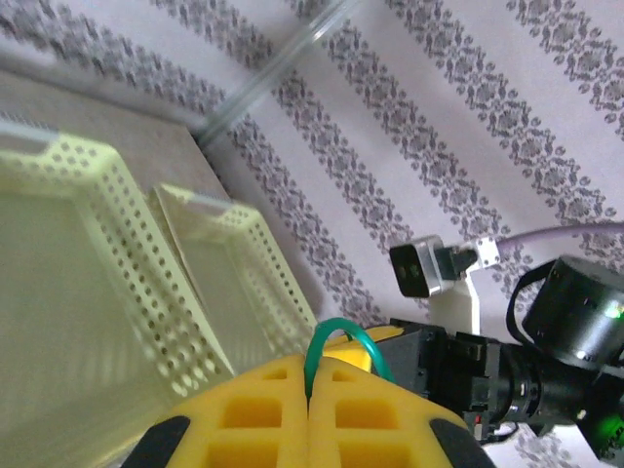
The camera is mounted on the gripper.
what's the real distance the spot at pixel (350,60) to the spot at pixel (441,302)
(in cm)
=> 58.9 centimetres.
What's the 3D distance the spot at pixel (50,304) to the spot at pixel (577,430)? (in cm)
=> 74.4 centimetres.
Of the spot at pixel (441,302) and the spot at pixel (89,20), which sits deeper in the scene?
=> The spot at pixel (89,20).
